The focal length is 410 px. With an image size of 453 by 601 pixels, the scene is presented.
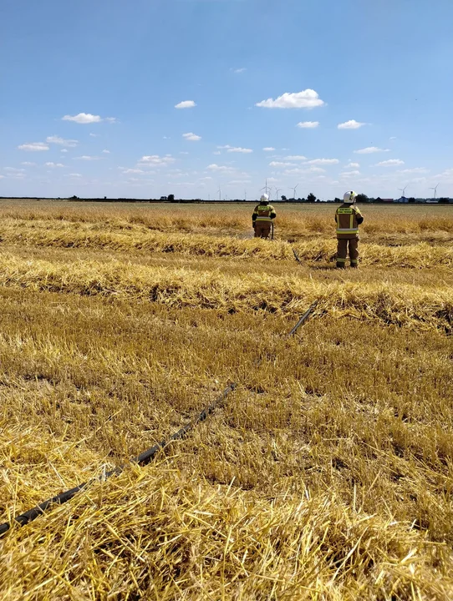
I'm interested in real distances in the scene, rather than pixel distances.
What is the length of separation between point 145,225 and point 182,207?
3437 cm

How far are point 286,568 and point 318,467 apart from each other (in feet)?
3.78

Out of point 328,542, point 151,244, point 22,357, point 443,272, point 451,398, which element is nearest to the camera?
point 328,542

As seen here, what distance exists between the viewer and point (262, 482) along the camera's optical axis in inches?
120

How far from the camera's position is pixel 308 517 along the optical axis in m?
2.44

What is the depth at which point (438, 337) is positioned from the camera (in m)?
6.12

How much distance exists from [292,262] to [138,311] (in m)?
6.48

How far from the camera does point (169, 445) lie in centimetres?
342

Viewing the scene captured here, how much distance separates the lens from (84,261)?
34.0ft

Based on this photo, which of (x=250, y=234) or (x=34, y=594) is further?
(x=250, y=234)

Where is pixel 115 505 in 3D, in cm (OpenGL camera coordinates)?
(-66, -122, -245)

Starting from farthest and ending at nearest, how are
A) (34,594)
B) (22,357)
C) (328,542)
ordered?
(22,357)
(328,542)
(34,594)

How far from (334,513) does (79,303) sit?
636cm

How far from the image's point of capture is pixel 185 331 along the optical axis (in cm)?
617

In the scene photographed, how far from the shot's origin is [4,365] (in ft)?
16.2

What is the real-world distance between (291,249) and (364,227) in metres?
8.62

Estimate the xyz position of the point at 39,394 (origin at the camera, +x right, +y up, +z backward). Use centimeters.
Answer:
(-192, -97, -425)

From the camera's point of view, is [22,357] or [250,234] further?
[250,234]

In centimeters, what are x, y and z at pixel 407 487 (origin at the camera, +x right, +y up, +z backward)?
(131, -135, -298)

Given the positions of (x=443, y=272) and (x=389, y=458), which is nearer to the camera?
(x=389, y=458)

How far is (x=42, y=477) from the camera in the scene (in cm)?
280

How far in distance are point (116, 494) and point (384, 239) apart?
17.7 m

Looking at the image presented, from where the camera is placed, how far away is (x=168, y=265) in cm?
1152
